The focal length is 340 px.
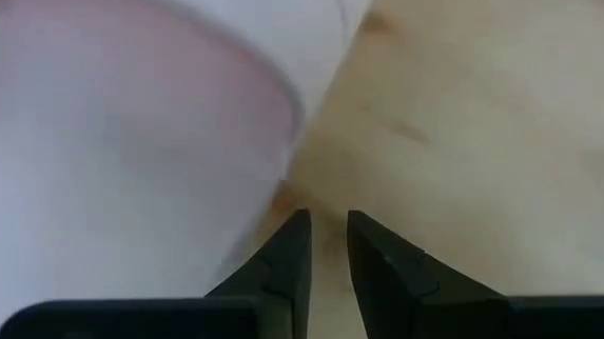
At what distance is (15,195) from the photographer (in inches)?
4.92

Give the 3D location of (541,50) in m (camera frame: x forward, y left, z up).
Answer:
(0.110, -0.078, 0.039)

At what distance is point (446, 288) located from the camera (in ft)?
0.203

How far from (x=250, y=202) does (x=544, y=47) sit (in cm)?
11.0

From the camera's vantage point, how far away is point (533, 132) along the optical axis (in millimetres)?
110

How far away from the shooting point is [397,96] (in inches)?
4.50

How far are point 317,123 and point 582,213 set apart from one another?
0.090 metres

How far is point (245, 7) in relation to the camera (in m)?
0.119

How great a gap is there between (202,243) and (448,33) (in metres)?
0.110

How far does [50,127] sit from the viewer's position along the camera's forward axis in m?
0.124

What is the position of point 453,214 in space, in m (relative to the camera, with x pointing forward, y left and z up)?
(0.113, -0.050, -0.015)

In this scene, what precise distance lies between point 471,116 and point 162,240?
11.4 centimetres

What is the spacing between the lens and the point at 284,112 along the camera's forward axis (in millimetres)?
120

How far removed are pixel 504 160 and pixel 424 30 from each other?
0.051m

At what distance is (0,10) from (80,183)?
0.237 ft

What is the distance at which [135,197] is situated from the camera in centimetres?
12.2

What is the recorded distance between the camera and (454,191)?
0.113 meters

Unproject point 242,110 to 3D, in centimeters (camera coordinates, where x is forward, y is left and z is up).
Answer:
(12.1, 2.1, 2.1)
